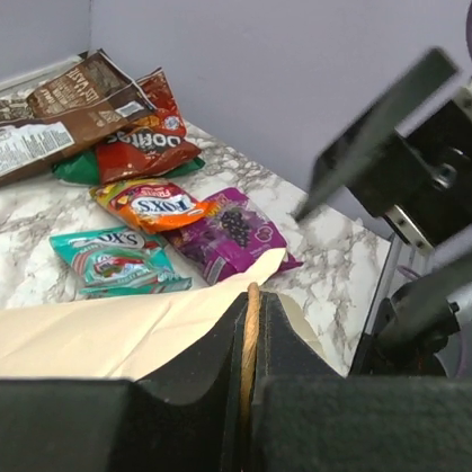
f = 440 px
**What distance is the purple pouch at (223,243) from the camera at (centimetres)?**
Approximately 61.0 centimetres.

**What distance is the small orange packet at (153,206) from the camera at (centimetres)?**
Approximately 59.5 centimetres.

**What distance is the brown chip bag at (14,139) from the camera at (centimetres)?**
Approximately 59.8 centimetres.

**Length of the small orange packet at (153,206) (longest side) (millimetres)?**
Approximately 152 millimetres.

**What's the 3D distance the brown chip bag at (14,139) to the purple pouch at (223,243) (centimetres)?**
Approximately 32.0 centimetres.

